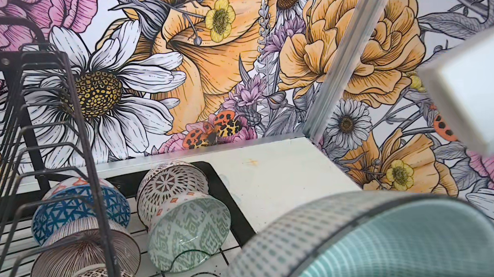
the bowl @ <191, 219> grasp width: 11.1 centimetres
